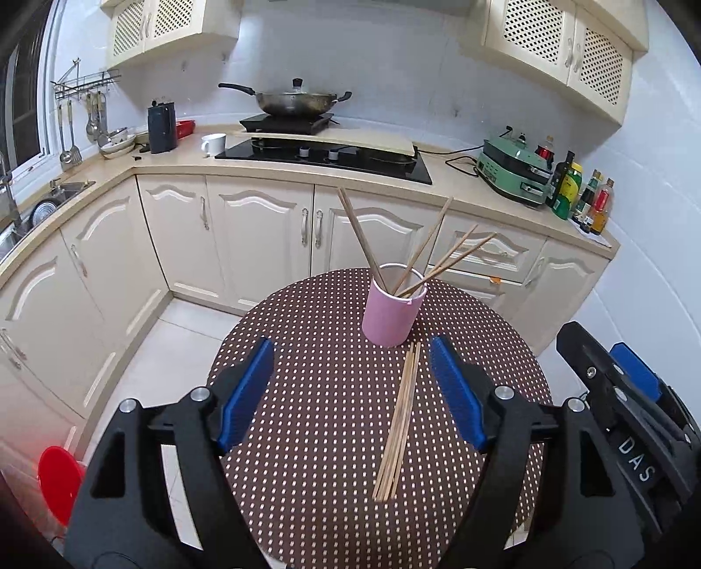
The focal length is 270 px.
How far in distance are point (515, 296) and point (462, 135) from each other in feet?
2.516

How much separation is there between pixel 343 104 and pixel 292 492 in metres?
1.334

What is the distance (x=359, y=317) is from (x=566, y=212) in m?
0.959

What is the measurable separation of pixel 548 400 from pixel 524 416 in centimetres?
43.7

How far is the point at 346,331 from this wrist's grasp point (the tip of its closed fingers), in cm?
30.6

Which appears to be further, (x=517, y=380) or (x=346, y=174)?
(x=346, y=174)

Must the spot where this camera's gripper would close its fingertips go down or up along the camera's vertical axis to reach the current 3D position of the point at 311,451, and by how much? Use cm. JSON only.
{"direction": "down", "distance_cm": 18.4}

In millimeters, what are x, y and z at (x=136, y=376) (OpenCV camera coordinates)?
(-983, 484, 869)

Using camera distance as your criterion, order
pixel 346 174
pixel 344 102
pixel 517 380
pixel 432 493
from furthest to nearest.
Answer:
pixel 344 102, pixel 346 174, pixel 517 380, pixel 432 493

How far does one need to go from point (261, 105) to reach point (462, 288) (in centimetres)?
100.5

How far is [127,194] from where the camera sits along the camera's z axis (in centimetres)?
77.7

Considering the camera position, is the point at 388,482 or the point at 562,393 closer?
the point at 388,482

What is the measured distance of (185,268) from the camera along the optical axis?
108.4 centimetres

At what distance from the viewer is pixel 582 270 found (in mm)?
790

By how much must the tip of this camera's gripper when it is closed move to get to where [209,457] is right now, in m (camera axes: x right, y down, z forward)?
(-0.037, 0.015, -0.080)

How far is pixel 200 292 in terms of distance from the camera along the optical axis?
3.840 feet

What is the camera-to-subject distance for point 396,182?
2.481ft

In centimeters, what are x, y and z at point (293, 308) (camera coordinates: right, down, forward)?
(-10.0, 6.6, 45.3)

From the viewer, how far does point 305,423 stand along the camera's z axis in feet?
0.984

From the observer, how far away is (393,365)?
388 mm

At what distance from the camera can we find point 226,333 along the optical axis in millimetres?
1164

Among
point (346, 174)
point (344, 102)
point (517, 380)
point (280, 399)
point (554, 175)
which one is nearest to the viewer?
point (280, 399)

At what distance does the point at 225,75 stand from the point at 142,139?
56.1cm

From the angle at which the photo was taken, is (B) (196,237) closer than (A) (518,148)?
No

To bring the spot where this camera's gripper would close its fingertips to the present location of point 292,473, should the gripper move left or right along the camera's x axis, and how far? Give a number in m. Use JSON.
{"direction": "left", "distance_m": 0.070}

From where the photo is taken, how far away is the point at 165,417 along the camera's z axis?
0.063 m

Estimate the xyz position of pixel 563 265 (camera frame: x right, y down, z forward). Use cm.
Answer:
(80.2, -1.7, 80.0)
